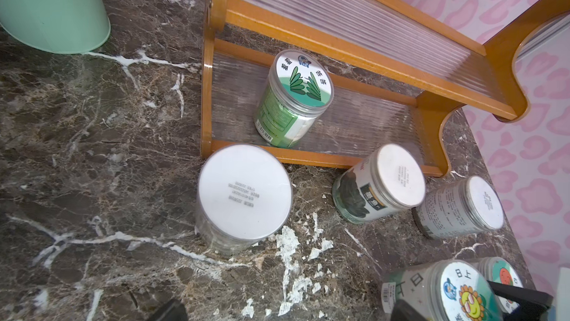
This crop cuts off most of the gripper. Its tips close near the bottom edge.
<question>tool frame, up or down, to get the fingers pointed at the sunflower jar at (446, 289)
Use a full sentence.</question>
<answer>In the end effector's frame, the vertical direction toward the sunflower jar at (446, 289) is down.</answer>
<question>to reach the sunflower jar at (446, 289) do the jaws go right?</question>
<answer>yep</answer>
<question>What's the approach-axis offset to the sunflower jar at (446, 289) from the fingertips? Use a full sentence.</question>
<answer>In the pointing direction, the distance still to close between the jaws and the sunflower jar at (446, 289) is 86 millimetres.</answer>
